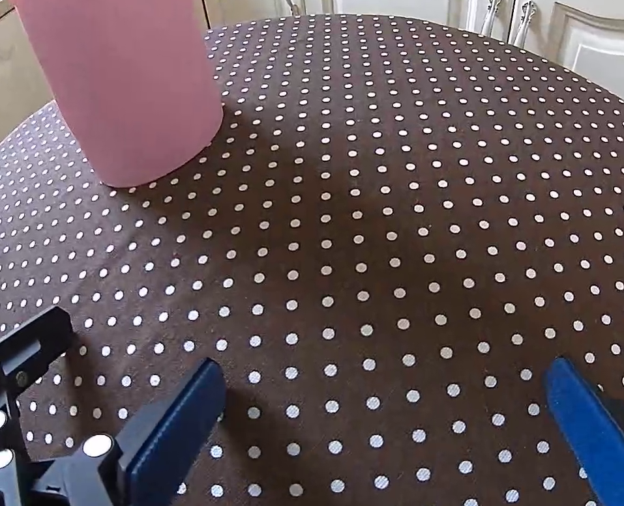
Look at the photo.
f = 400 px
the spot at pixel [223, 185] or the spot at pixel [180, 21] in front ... the spot at pixel [180, 21]
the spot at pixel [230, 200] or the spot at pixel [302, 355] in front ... the spot at pixel [302, 355]
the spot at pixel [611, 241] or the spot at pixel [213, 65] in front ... the spot at pixel [611, 241]
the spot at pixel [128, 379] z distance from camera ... 5.3 inches
